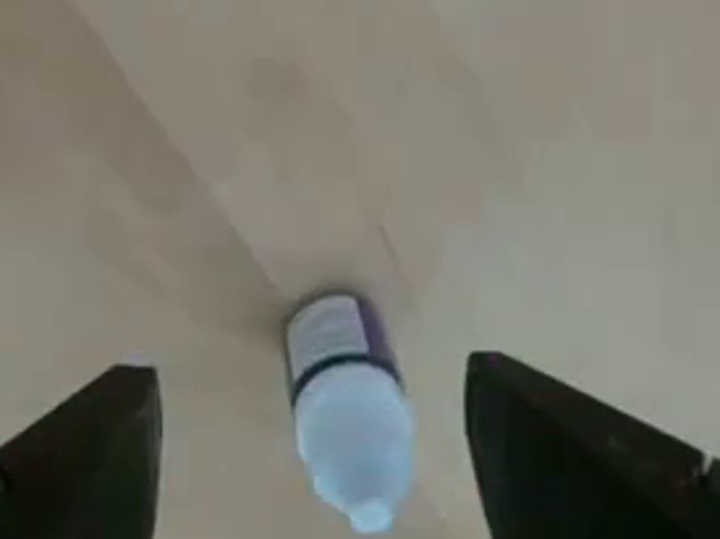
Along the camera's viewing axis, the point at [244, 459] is 0.18 m out.
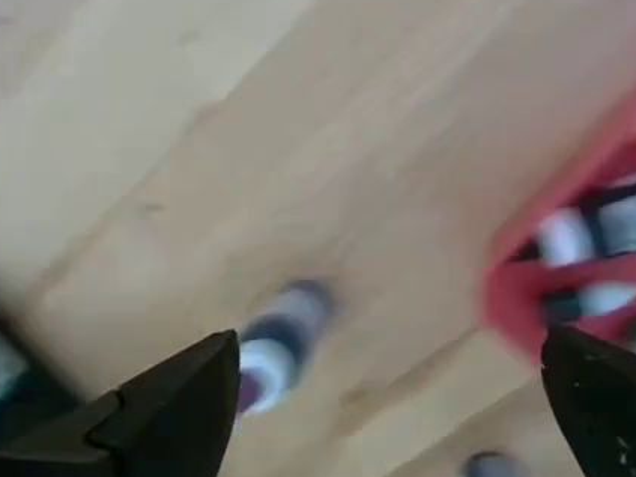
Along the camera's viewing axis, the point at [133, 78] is 0.29 m out.
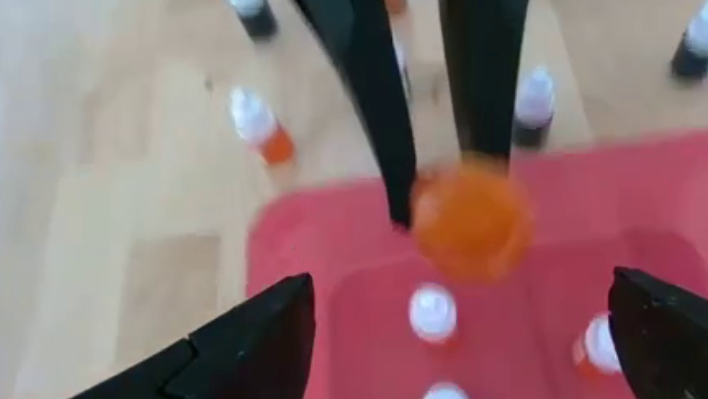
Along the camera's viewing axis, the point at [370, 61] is 0.10 m out.
